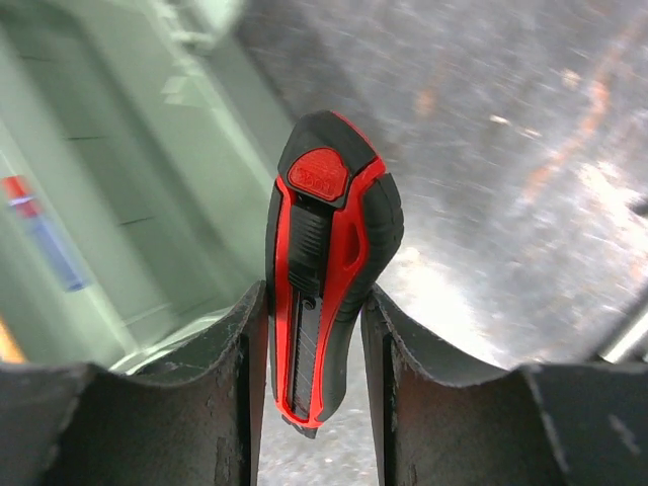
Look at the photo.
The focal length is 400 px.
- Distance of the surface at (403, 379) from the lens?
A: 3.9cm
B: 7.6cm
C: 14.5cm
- B: 7.6cm
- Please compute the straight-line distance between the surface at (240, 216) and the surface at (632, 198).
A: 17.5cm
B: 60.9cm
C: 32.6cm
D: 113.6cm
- C: 32.6cm
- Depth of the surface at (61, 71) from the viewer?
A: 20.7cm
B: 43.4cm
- B: 43.4cm
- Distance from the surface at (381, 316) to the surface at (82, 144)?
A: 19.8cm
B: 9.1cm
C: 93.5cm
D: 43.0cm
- D: 43.0cm
